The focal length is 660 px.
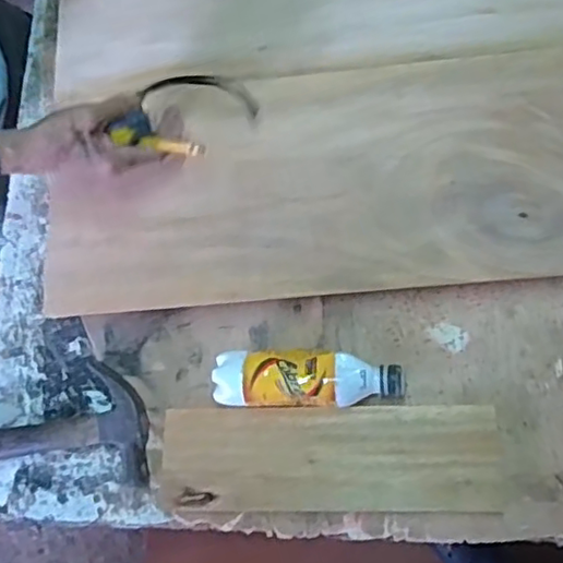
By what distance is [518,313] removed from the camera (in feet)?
2.300

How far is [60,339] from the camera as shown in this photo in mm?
800

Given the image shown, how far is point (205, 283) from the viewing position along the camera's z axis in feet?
2.338

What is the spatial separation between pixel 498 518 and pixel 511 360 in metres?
0.154

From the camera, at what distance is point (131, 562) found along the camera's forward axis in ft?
5.365

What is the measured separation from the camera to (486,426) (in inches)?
26.30

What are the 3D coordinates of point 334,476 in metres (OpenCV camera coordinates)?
(0.056, 0.194, 0.698)

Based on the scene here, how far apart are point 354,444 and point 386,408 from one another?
4.9 cm

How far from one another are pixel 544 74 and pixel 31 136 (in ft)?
1.766

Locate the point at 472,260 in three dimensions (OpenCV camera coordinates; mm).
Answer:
(198, -23, 667)

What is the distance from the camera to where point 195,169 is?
0.712 m

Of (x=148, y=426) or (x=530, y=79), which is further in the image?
(x=148, y=426)

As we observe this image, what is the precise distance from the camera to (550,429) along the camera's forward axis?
2.219 ft

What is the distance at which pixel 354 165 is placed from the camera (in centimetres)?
69.7

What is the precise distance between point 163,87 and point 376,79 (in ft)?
0.778

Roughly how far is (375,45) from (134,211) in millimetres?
328

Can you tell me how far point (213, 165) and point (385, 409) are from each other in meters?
0.316

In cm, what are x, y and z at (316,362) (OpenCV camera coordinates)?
(3.8, 8.0, 68.5)

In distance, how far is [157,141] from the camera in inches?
26.70
